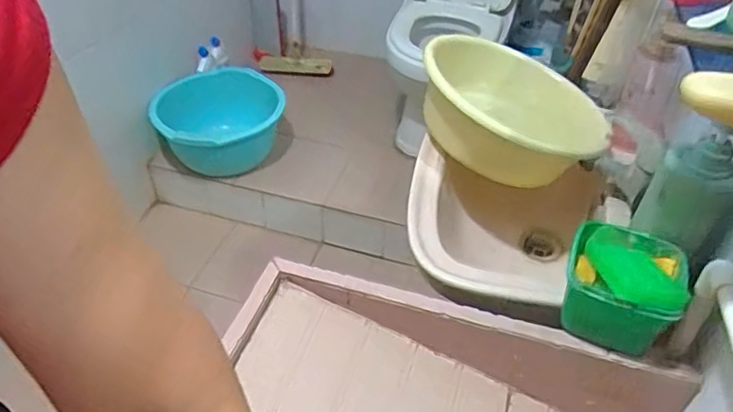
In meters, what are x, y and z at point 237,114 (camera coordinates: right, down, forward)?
(-0.423, -0.300, 1.826)

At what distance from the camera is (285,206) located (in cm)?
173.4

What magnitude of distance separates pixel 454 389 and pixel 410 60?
3.691 ft

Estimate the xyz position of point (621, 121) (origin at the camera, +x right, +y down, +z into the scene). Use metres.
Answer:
(0.381, -0.126, 0.830)

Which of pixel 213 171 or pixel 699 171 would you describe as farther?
pixel 213 171

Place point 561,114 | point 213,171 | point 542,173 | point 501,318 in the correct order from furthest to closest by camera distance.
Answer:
point 213,171, point 561,114, point 542,173, point 501,318

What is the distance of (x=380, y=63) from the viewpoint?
215.2cm

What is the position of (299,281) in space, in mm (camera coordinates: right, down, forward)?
(-81, 91, 672)

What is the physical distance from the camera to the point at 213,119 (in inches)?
71.83

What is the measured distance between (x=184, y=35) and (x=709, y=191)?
164.8cm

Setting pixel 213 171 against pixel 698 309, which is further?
pixel 213 171

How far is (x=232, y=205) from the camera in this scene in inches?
70.41

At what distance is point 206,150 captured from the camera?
1773mm

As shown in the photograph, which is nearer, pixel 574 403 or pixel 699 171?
pixel 699 171

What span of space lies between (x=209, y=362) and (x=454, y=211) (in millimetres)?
661

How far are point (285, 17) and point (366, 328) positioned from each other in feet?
6.250

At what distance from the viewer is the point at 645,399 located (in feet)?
1.974

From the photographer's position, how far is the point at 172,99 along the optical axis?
5.929 feet

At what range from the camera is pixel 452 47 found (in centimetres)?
97.0

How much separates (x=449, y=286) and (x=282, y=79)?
1736 mm

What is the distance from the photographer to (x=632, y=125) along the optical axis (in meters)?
0.824

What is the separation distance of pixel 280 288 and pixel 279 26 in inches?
72.80

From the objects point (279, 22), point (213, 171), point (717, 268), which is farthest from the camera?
point (279, 22)
